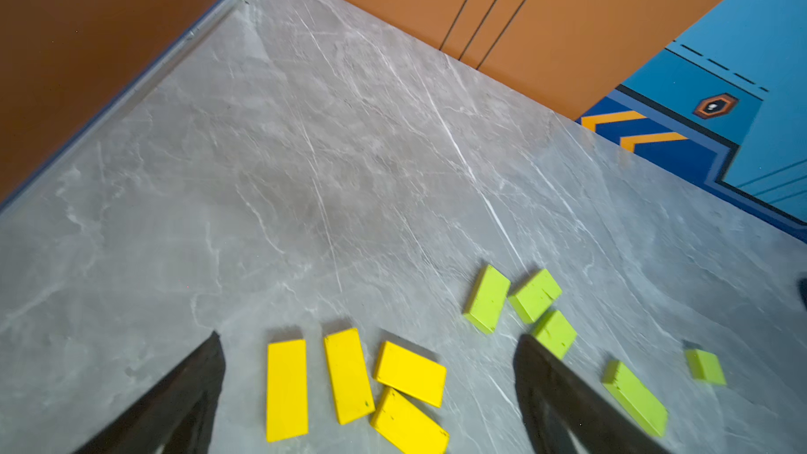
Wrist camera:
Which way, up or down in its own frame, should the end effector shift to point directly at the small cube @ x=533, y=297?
Move down.
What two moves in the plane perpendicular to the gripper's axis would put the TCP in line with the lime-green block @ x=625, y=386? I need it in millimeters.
Shift 266 millimeters right and 230 millimeters down.
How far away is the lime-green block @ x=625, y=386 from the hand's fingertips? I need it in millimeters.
373 millimeters in a straight line.
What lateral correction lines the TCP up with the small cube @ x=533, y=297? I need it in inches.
Maybe 7.0 inches right.
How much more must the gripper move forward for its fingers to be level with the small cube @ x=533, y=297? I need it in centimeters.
17.5 centimeters.
